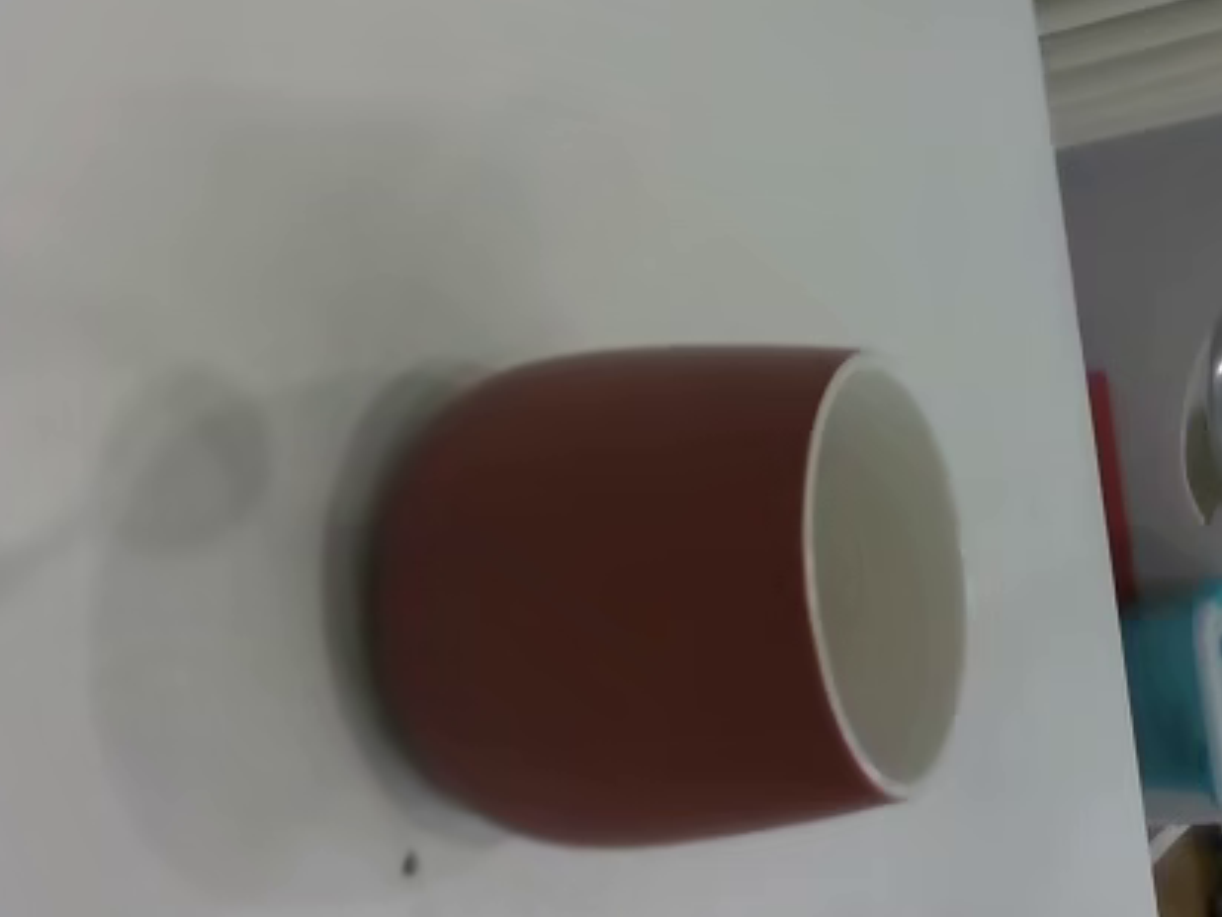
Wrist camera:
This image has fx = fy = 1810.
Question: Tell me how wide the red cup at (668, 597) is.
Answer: 11.7 centimeters.

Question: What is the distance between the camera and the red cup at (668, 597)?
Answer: 29.9 centimeters.

